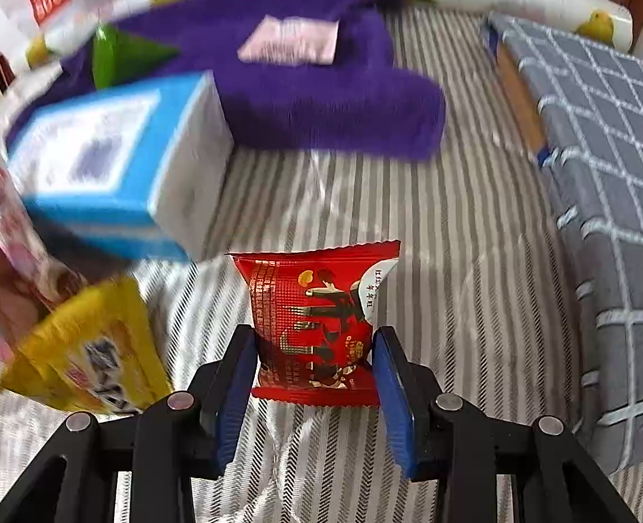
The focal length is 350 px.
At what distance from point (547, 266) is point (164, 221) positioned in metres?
0.189

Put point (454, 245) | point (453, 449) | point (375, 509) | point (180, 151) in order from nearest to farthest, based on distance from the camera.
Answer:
point (453, 449) → point (375, 509) → point (180, 151) → point (454, 245)

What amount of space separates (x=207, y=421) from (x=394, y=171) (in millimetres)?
164

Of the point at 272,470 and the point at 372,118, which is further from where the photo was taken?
the point at 372,118

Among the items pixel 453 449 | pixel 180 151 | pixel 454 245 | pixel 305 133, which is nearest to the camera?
pixel 453 449

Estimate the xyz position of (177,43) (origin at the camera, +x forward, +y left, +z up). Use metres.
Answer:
(0.285, 0.147, 0.222)

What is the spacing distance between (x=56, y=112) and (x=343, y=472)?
26.4cm

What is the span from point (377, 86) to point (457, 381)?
6.09 inches

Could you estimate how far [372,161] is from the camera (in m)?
0.197

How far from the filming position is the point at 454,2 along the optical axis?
267 mm

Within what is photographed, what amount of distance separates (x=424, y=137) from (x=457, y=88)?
84 millimetres

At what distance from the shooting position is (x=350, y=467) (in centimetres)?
12.8

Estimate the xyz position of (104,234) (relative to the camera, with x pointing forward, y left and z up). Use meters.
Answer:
(0.151, 0.109, 0.012)

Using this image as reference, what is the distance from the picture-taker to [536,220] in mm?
171

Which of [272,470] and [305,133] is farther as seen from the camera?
[305,133]

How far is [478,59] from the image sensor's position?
24.4cm

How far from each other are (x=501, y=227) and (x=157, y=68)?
31.5 centimetres

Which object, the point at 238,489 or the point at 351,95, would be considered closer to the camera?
the point at 238,489

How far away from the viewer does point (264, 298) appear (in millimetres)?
116

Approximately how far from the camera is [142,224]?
136mm

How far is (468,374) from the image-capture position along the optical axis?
0.140 meters

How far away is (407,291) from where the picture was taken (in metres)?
0.160

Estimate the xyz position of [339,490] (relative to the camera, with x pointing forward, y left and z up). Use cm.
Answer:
(12.3, -0.8, -9.5)
